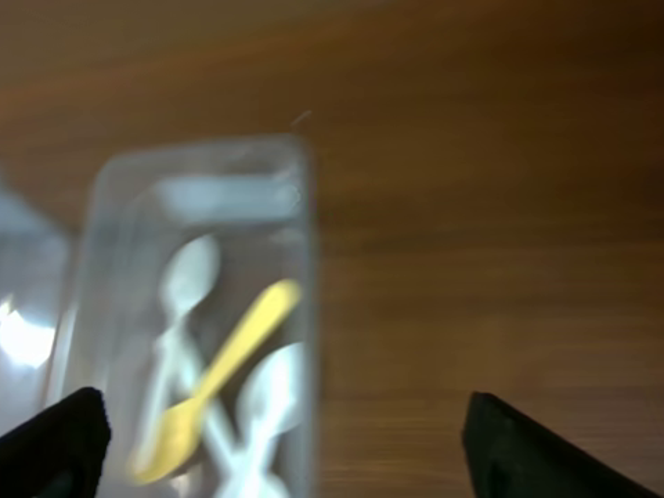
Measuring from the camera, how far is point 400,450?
285 millimetres

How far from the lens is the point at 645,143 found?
343mm

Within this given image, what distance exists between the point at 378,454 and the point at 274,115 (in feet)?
0.91

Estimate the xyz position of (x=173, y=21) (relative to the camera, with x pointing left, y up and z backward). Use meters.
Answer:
(0.146, 0.210, -0.397)

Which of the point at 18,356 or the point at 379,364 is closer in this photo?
the point at 379,364

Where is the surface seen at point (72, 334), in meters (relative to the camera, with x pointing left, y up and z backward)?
(0.204, -0.067, -0.332)

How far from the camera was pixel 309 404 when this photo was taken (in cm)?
29.3

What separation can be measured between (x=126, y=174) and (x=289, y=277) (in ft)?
0.44

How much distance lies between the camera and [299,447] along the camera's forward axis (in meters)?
0.29

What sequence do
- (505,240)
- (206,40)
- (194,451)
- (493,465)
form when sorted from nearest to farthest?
(493,465), (194,451), (505,240), (206,40)

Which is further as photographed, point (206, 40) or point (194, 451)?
point (206, 40)

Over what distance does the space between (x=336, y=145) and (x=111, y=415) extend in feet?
0.88

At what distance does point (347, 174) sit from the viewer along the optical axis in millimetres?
358

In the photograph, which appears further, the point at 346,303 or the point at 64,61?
the point at 64,61

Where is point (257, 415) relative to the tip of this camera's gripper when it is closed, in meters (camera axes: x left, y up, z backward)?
(0.039, -0.076, -0.199)

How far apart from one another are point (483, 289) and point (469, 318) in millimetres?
23

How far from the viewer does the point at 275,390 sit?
296 mm

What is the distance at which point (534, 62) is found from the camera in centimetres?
37.7

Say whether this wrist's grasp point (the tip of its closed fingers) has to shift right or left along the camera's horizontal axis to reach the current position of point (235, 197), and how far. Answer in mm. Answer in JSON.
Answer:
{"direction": "left", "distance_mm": 57}

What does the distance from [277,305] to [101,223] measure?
5.14 inches

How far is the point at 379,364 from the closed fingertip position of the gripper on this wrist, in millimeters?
219

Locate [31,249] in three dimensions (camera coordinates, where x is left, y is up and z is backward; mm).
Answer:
(261, -1, -363)

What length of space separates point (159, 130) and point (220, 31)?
0.11 meters

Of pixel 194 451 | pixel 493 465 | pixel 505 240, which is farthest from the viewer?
pixel 505 240

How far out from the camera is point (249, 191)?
0.30m

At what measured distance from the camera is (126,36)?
404mm

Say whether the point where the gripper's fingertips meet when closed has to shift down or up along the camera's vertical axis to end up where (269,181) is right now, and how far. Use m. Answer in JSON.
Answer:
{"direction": "up", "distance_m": 0.078}
